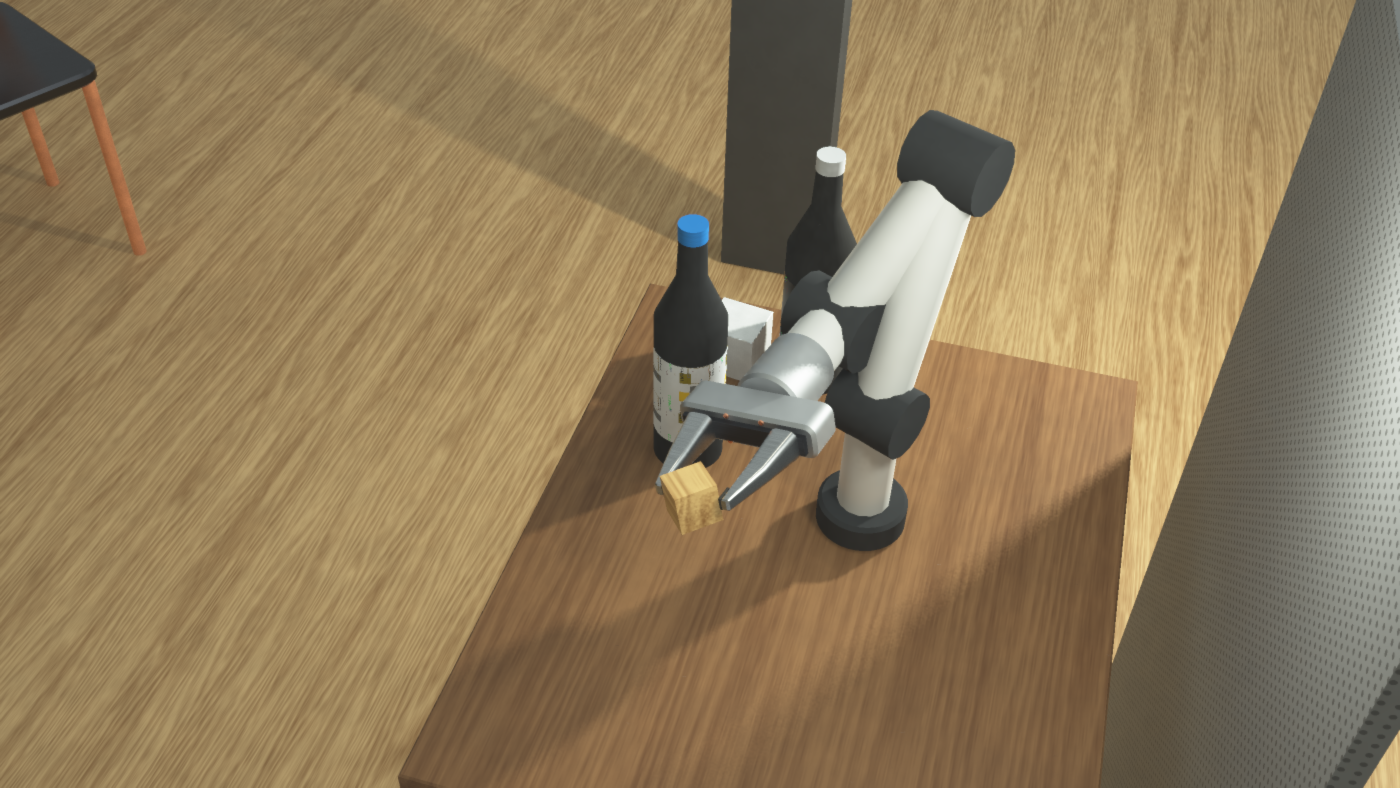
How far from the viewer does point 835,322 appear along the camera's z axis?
1285 millimetres

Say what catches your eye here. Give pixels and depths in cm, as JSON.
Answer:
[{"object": "bottle", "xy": [687, 338], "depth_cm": 139.6}]

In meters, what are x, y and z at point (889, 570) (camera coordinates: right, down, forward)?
(0.192, 0.179, 1.428)

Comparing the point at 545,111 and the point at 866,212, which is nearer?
the point at 866,212

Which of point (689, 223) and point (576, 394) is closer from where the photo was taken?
point (689, 223)

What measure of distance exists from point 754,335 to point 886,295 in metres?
0.33

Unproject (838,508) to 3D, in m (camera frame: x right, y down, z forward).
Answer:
(0.141, 0.117, 1.442)

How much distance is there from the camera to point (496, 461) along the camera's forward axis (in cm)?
269.7

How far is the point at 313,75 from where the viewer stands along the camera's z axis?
3717 mm

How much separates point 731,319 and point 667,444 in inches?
7.50

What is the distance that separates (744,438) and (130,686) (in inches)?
60.35

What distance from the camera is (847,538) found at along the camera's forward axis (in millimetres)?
1434

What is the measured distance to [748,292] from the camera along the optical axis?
10.142 feet

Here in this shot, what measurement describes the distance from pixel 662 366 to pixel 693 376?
0.112 ft

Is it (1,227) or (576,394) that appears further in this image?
(1,227)

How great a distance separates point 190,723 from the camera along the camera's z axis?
2.26m

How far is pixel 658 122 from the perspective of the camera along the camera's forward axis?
358.7 centimetres

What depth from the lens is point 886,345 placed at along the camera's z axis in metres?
1.31
